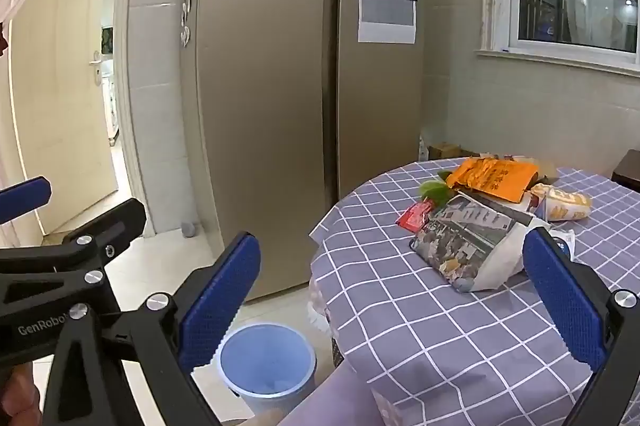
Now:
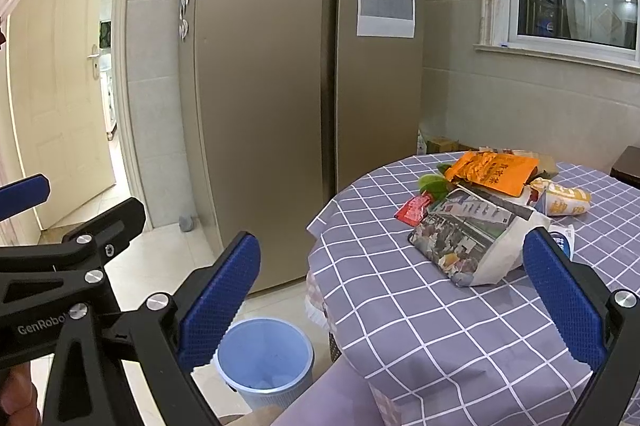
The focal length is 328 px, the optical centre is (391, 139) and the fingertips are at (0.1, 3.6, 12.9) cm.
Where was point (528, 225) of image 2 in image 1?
[528, 228]
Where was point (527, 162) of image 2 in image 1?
[527, 168]
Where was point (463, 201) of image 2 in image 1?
[464, 208]
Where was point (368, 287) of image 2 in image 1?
[370, 293]
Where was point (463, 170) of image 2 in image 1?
[463, 177]
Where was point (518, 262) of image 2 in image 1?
[518, 268]
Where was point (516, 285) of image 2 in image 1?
[517, 290]
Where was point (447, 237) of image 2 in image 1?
[448, 243]
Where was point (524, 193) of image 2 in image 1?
[524, 199]
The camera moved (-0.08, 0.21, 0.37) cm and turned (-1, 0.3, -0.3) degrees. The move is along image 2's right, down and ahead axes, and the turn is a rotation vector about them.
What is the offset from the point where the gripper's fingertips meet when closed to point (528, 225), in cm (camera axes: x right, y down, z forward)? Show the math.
Same point in image 1: (528, 228)
Lens distortion: too large to triangulate
Depth ~ 27.9 cm
Right of the camera ~ 12.7 cm
Down from the camera ~ 8.0 cm
From the fingertips = (right, down, depth) - fingertips = (12.7, 8.0, 27.9) - (0.1, 3.6, 12.9) = (12.6, 4.4, 15.0) cm
Is that point where the fingertips would close? no
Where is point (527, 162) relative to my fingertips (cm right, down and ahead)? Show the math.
Same point in image 1: (527, 168)
Lens distortion: small
Corrected for the turn = (527, 168) rotated by (1, -0.3, 0.3) degrees = (525, 163)
Disparity in x = 525 - 527 = -2 px, too small to triangulate
Depth ~ 34.2 cm
Right of the camera ~ 15.1 cm
Down from the camera ~ 2.5 cm
From the fingertips = (right, down, depth) - fingertips = (15.1, 2.5, 34.2) - (0.1, 3.6, 12.9) = (15.0, -1.1, 21.3) cm
Is that point where the fingertips would close? no
